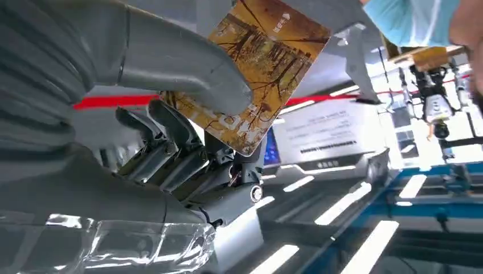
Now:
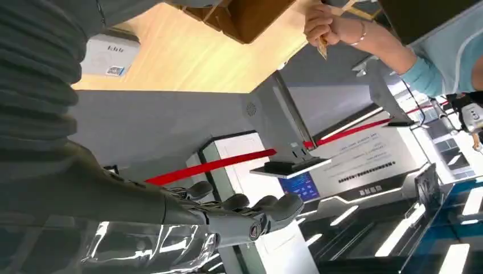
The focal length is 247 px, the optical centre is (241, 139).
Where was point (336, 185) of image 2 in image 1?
[298, 155]
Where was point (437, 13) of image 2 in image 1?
out of view
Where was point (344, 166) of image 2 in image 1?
[308, 138]
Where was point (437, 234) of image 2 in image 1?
[374, 211]
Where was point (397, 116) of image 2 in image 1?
[366, 93]
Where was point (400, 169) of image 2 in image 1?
[359, 149]
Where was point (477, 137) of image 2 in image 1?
[432, 128]
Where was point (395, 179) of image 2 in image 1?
[352, 157]
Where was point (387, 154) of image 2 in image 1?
[350, 133]
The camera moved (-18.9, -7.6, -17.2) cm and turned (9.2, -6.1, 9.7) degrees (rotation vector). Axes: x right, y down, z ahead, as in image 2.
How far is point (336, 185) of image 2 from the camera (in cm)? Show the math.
In image 1: (298, 155)
Lens distortion: small
Corrected for the turn = (298, 155) rotated by (-9.2, 6.1, -9.7) degrees = (333, 184)
Disparity in x = 333 - 336 = -3 px, too small to triangulate
Estimated depth ~ 738.2 cm
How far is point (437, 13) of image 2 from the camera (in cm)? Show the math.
In image 1: out of view, so can't triangulate
Estimated depth ~ 19.9 cm
